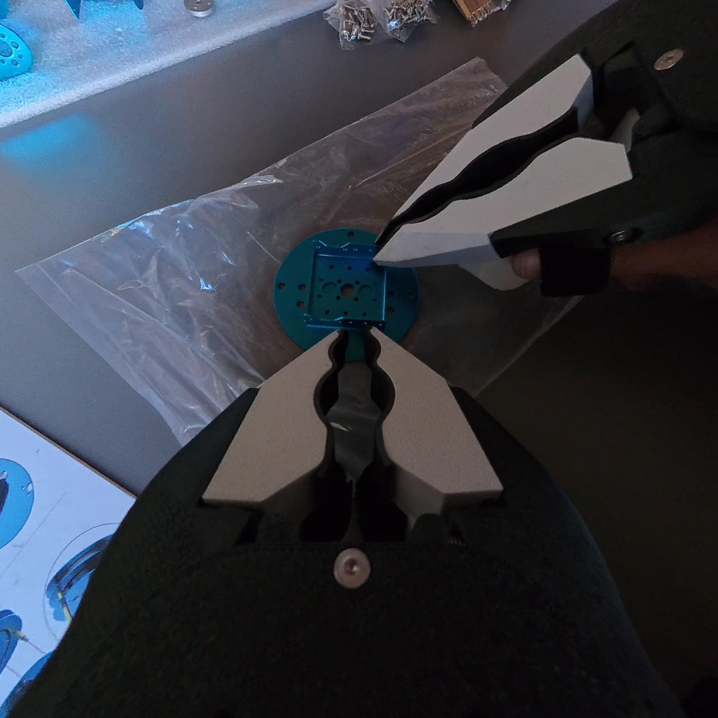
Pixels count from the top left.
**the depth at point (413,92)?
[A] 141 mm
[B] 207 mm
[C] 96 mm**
B

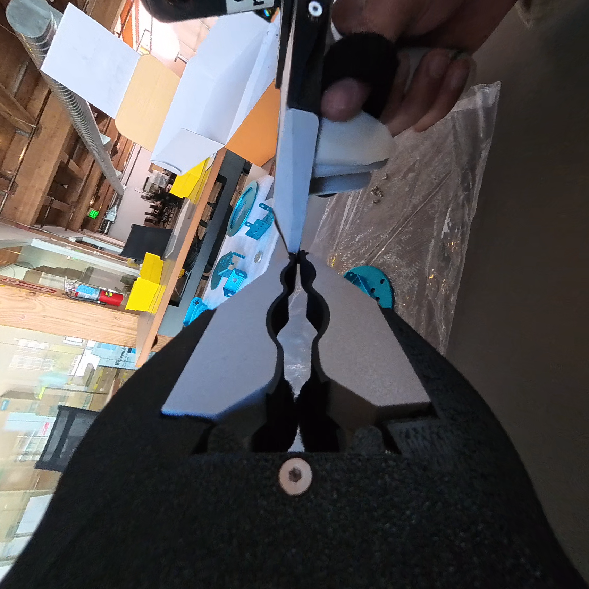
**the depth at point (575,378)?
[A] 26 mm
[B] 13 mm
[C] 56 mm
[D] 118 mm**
D

